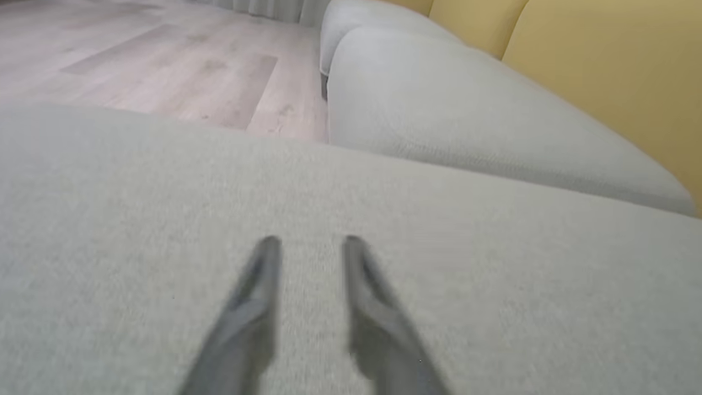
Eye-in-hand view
Question: Depth of the spot at pixel (x=156, y=19) from the viewer? (Unit: centimeters) Digits only.
Answer: 243.3

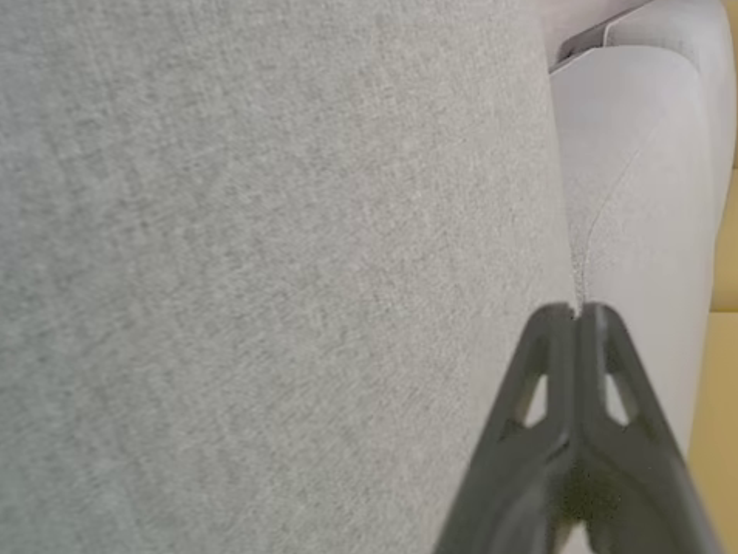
Question: Depth of the spot at pixel (x=164, y=375) from the viewer? (Unit: centimeters) Digits only.
Answer: 14.5

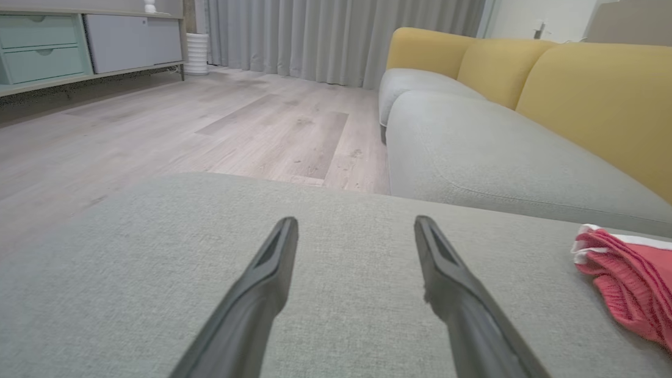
Question: Depth of the spot at pixel (x=340, y=128) from the viewer? (Unit: centimeters) Digits only.
Answer: 192.5

